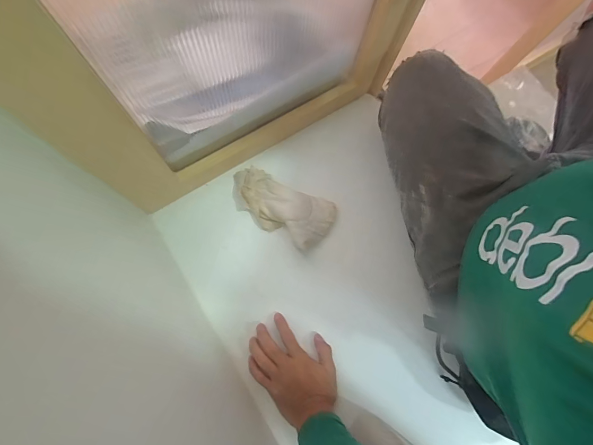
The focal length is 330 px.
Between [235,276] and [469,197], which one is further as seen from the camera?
[235,276]

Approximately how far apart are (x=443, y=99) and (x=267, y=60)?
1.003 feet

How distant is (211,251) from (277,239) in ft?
0.405

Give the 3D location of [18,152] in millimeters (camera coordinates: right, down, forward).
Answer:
(-356, -89, 421)

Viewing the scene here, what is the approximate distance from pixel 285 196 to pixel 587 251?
1.426ft

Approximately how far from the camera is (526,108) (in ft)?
2.927

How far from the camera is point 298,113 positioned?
608 mm

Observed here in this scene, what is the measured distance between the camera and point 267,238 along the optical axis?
24.35 inches

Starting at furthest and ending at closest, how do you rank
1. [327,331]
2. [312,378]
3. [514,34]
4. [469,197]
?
1. [514,34]
2. [327,331]
3. [312,378]
4. [469,197]

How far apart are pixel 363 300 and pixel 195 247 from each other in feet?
1.042

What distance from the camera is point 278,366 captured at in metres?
0.517

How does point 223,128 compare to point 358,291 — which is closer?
point 223,128

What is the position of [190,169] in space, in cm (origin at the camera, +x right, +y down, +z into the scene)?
(-18.0, -8.9, 55.6)

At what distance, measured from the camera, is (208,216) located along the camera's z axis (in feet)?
1.958

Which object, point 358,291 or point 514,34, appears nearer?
point 358,291

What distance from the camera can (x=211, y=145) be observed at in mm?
552

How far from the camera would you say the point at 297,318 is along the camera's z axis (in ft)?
1.878

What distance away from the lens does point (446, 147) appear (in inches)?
18.24

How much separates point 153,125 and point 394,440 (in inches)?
20.27

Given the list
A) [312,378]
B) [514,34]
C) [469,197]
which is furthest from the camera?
[514,34]

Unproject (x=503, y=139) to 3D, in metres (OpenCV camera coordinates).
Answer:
(0.298, -0.120, 0.474)

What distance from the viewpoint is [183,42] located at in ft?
1.893

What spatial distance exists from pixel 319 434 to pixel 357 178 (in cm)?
42.8
